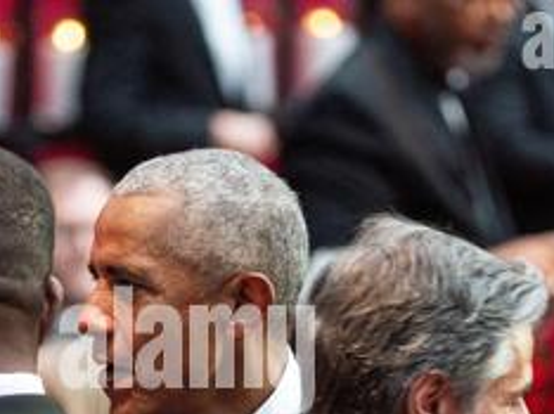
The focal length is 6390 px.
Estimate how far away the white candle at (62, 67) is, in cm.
1815.6
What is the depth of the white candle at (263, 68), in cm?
1868.0
